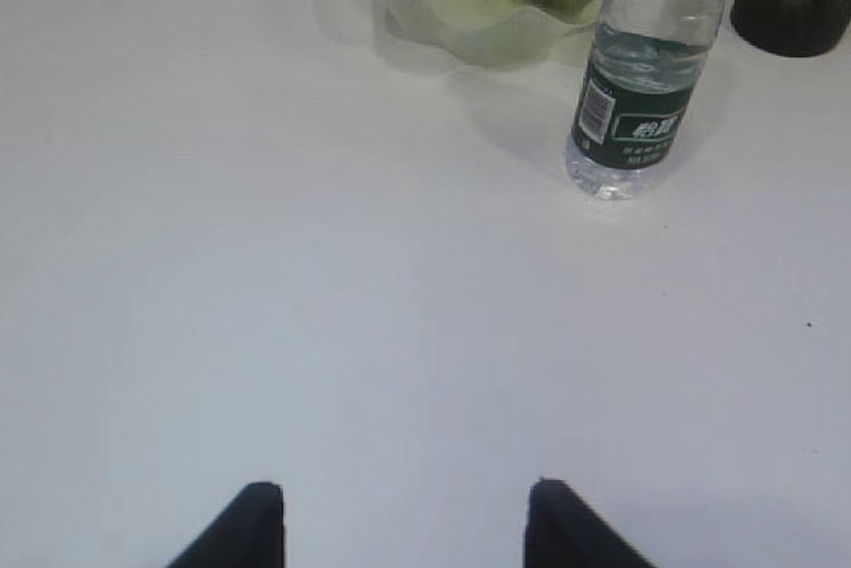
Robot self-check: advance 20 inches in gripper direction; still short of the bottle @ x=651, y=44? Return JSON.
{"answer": false}

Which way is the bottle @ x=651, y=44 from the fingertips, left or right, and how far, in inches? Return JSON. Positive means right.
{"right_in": 5.0}

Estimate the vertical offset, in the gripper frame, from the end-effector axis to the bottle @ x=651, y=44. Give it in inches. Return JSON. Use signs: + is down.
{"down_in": -3.0}

